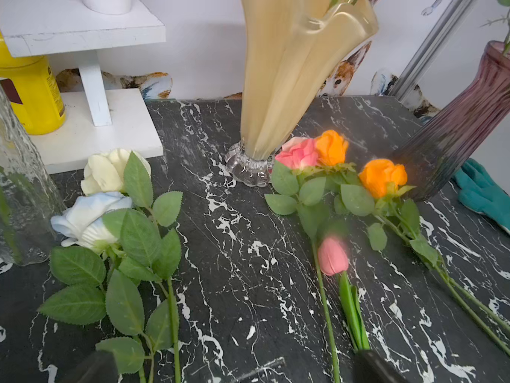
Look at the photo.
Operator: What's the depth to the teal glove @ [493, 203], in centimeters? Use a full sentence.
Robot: The distance between the lens and the teal glove @ [493, 203] is 47.3 centimeters.
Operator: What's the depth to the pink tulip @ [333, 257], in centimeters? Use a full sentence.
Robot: The distance between the lens and the pink tulip @ [333, 257] is 31.8 centimeters.
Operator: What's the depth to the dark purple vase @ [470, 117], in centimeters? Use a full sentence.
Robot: The distance between the lens and the dark purple vase @ [470, 117] is 36.1 centimeters.
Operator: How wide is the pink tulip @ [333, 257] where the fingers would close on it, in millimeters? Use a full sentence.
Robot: The width of the pink tulip @ [333, 257] is 35 millimeters.
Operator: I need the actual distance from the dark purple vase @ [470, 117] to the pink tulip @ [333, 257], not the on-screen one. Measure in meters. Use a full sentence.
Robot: The distance from the dark purple vase @ [470, 117] to the pink tulip @ [333, 257] is 0.283 meters.
